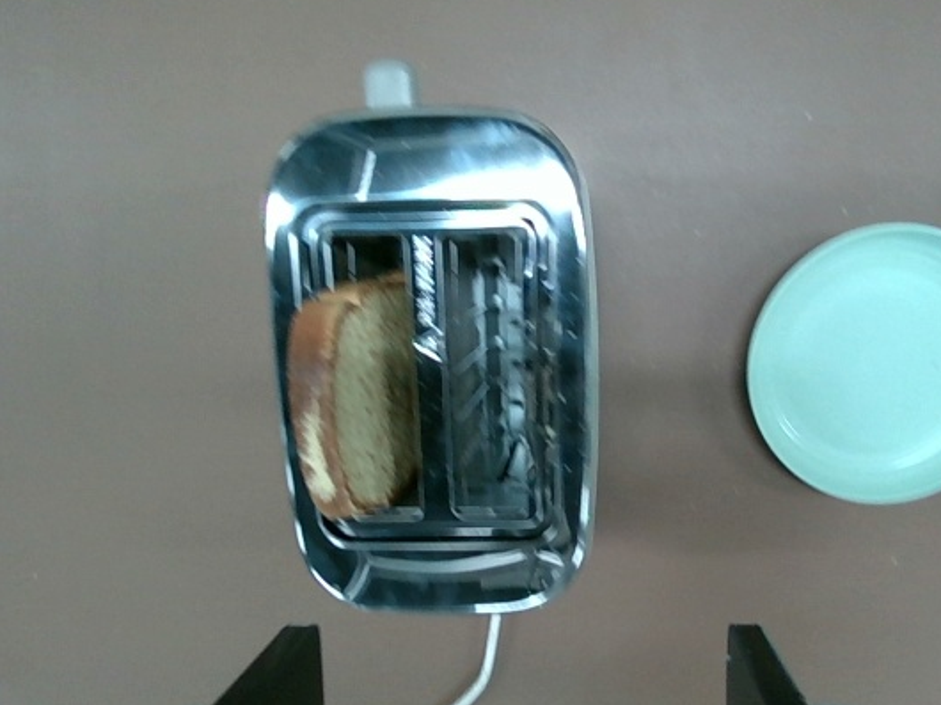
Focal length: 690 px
How far to go forward till I'm level with the bread slice? In centimetres, please. Leave out the unit. 14.5
What is the two-direction offset between the gripper axis and the bread slice? In centimetres, please. Leave out the unit. Use signs: + is left and up. (8.6, 4.7)
